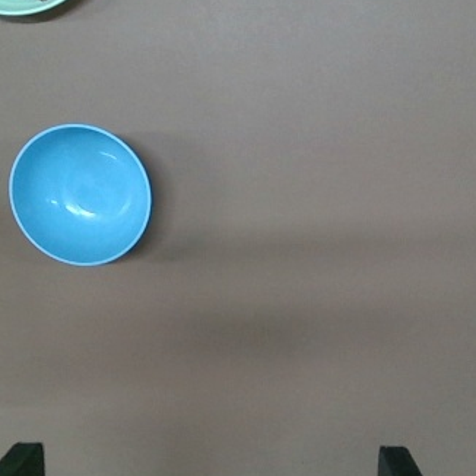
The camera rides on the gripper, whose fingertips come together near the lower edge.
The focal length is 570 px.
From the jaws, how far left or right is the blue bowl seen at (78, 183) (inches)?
It comes to 6.4in left.
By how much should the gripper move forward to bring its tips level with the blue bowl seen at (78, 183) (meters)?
Roughly 0.410m ahead of the tips.
